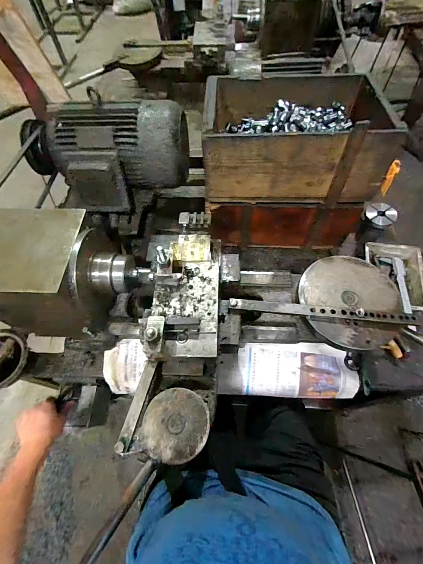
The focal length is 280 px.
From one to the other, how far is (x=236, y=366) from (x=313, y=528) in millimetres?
282

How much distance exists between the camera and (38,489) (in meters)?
1.090

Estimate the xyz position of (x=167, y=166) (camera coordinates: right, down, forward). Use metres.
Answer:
(-0.100, -0.261, 0.628)

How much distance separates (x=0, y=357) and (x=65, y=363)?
0.419 feet

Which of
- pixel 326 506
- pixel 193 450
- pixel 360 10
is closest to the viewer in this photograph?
pixel 193 450

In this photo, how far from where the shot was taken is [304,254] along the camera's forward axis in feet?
2.407

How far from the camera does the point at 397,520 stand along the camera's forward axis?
1.030 m

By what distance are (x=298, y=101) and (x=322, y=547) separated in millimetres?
844

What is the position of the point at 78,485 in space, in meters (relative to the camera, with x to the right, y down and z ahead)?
(-0.538, 0.825, 1.125)

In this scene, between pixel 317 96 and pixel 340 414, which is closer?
pixel 317 96

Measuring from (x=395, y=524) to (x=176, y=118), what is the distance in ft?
5.005

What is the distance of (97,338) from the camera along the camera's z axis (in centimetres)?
52.8

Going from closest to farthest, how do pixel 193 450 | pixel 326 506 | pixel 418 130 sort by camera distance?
pixel 193 450
pixel 326 506
pixel 418 130

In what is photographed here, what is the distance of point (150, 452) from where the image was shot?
0.401m

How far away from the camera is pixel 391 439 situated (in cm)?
112.1

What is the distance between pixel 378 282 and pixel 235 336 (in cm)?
28.5

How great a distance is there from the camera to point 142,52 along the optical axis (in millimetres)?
1053

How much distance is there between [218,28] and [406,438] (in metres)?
1.705

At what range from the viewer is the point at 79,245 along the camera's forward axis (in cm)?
42.2

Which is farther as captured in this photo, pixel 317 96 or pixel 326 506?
pixel 317 96

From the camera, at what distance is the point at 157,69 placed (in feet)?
3.661

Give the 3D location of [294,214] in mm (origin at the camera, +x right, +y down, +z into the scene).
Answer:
(193, -157, 646)

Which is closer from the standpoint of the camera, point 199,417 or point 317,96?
point 199,417
